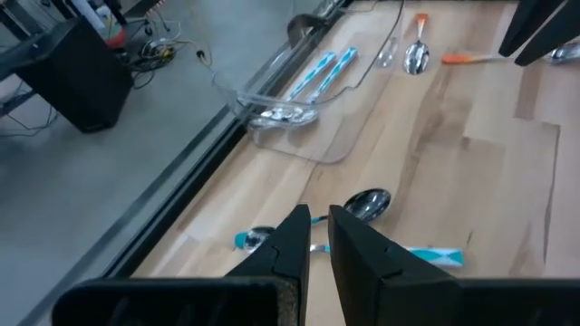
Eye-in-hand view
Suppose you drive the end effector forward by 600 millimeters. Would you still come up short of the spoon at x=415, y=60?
nope
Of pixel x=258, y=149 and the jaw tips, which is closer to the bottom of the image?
the jaw tips
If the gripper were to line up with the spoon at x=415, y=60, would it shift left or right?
right
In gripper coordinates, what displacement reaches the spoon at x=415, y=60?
right by 170 millimeters / up by 55 millimeters / forward by 363 millimeters
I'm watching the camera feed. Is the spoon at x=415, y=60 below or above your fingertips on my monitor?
above
